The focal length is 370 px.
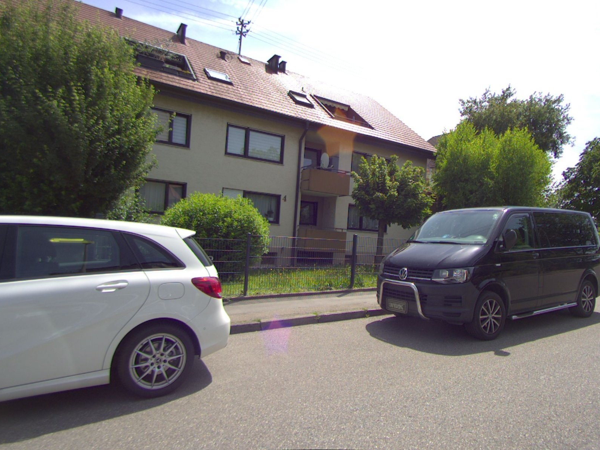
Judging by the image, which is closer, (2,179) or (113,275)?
(113,275)

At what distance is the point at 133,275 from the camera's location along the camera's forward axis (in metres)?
3.36

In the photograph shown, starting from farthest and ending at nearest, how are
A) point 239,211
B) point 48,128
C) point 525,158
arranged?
point 525,158 > point 239,211 > point 48,128

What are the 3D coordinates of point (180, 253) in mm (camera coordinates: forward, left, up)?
(3658, 1156, -269)

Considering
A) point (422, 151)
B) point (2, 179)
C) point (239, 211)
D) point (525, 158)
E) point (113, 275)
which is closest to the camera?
point (113, 275)

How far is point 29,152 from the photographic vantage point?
7099 millimetres

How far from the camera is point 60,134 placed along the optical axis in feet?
22.0

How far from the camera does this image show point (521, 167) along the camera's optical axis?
16.0 meters

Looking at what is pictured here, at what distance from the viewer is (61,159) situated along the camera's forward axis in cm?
770

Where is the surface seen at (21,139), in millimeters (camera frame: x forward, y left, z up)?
(6805, 4874, 1445)

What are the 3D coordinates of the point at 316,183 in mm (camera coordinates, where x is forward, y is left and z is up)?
(16783, -769, 1806)

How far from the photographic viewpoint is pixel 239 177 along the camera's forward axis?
631 inches

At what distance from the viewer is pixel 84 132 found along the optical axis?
6.66 meters

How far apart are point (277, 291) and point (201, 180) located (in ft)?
28.9

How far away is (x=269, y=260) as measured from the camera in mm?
16936

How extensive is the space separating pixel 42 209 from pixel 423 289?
758 cm

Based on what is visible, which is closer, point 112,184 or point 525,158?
point 112,184

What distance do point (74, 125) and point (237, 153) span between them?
32.0 ft

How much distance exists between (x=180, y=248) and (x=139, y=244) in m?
0.38

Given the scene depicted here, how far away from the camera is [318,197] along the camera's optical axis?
63.3 feet

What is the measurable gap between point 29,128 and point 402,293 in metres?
7.01

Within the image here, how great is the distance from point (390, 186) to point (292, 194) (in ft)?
18.1

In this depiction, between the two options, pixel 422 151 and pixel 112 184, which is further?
pixel 422 151
